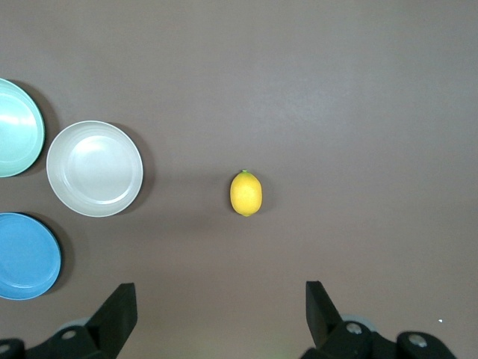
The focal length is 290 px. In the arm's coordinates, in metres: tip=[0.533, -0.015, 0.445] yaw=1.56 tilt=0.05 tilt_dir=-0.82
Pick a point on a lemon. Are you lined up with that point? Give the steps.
Lemon: pixel (246, 193)
Spot straight below the gripper: (239, 181)
Gap right in the picture ~ 0.012 m
Gap up in the picture ~ -0.021 m
Picture right, in the arm's axes = (cos(yaw), sin(yaw)) = (cos(1.56), sin(1.56)) = (0.011, 1.000)
Picture up, in the arm's axes = (-sin(yaw), cos(yaw)) = (-1.000, 0.011)
Move = gap right * picture right + gap up * picture up = 0.012 * (0.011, 1.000) + (-0.021) * (-1.000, 0.011) = (0.021, 0.012) m
New position = tip + move = (0.533, -0.015) + (0.021, 0.012) = (0.554, -0.003) m
Distance to move = sqrt(0.021**2 + 0.012**2) = 0.024 m
Lined up (within 0.02 m)? 0.024 >= 0.02, so no
